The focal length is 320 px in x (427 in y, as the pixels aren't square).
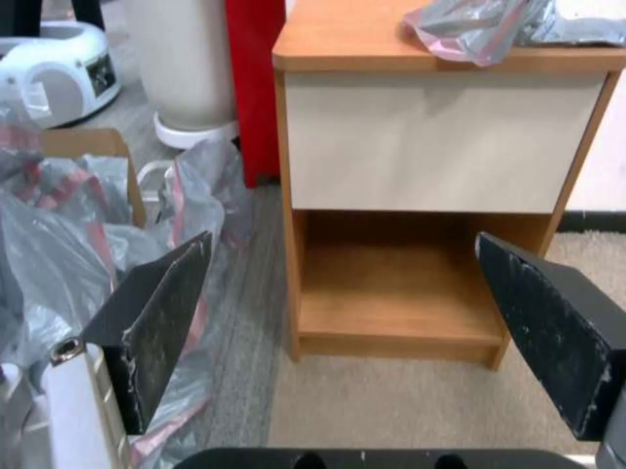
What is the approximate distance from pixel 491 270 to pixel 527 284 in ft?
0.06

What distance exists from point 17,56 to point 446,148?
5.069 feet

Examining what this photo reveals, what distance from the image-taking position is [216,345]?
2.123 feet

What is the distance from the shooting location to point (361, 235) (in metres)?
0.74

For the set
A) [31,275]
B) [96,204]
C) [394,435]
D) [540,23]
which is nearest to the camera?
[540,23]

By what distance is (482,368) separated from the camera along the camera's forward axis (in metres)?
0.60

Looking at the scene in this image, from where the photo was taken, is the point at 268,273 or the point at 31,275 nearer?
the point at 31,275

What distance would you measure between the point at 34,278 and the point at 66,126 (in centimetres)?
115.4

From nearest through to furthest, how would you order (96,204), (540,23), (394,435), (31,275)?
(540,23), (31,275), (394,435), (96,204)

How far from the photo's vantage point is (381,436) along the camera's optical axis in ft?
1.74

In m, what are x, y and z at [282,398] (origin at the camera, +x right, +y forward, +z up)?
(-0.053, 0.576, -0.223)

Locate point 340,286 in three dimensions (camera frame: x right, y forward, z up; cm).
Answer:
(5.8, 64.4, -8.0)

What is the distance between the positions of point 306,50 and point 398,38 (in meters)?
0.11

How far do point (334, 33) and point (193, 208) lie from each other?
44.7 centimetres

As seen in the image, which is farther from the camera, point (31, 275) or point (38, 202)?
point (38, 202)

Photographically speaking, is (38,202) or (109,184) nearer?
(38,202)

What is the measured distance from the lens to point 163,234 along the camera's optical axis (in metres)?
0.65

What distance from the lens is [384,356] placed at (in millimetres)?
614

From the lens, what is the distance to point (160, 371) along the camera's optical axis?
0.298ft

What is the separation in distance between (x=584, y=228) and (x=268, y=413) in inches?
35.27

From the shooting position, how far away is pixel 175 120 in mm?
1020

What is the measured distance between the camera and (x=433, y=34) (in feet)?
1.18

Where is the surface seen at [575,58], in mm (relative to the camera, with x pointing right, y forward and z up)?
(270, 323, 134)
